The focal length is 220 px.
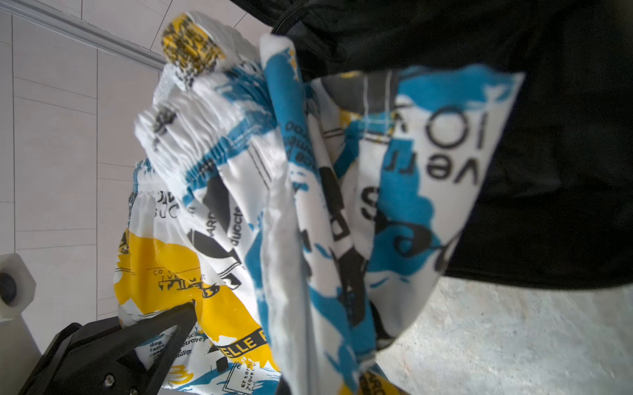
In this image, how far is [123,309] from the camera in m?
0.184

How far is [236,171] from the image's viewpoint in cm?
6.9

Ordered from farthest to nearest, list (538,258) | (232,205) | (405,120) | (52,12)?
1. (52,12)
2. (538,258)
3. (232,205)
4. (405,120)

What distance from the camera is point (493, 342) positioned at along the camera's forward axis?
0.840 feet

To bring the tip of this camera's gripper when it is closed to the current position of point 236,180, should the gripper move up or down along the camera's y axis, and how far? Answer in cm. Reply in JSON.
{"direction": "up", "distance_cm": 6.0}

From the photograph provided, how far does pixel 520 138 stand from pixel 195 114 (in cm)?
27.7

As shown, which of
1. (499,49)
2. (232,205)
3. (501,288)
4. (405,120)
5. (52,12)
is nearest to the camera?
(405,120)

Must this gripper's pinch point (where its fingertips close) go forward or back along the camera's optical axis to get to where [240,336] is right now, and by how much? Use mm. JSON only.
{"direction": "forward", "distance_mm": 56}

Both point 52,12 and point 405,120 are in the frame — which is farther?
point 52,12

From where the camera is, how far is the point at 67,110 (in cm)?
55.1

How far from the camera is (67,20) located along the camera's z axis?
0.527 meters

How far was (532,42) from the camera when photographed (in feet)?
0.653

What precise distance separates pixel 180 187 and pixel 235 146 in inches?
1.08

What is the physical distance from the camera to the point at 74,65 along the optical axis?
0.554 m

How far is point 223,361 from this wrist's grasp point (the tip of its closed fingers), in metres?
0.177

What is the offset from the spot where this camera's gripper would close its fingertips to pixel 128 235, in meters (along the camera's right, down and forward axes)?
(-0.143, -0.033, 0.086)

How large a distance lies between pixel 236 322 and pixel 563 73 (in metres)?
0.313

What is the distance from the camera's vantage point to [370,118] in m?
0.058

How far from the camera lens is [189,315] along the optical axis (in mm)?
198

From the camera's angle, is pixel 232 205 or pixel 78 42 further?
pixel 78 42

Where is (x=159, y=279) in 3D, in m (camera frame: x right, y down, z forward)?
(-0.122, 0.053, 0.186)

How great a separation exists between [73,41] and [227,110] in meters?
0.818

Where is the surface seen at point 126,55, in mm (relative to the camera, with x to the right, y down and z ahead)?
(-497, -408, 617)

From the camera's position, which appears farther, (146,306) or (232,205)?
(146,306)

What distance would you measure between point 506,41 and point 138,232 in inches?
14.54

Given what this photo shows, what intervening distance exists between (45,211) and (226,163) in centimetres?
74.9

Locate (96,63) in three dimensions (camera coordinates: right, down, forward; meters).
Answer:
(-0.548, -0.367, 0.582)
